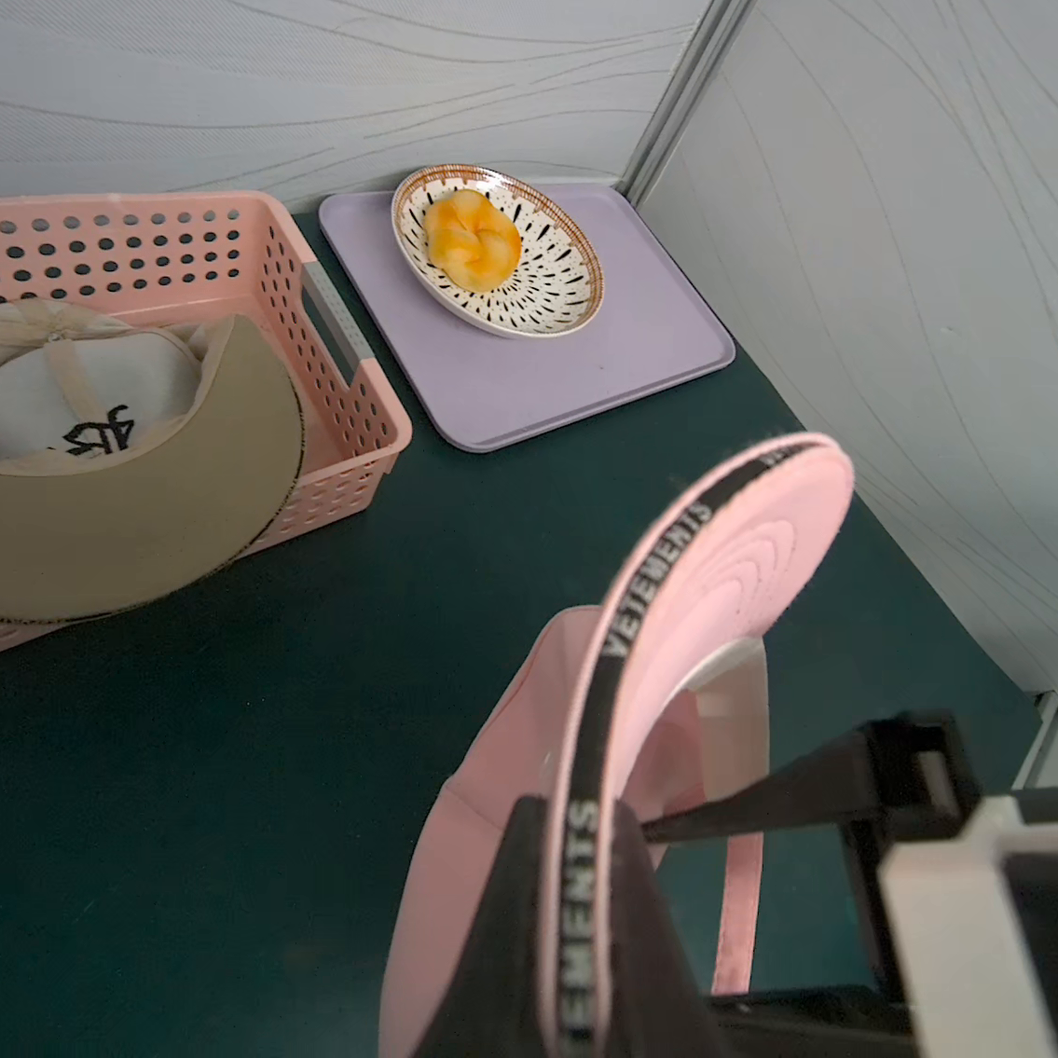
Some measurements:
closest to lens, the purple tray at (500, 391) or the beige cap at (52, 535): beige cap
the patterned plate at (549, 298) depth from viewpoint (mm): 604
the patterned plate at (549, 298)_width (mm): 203
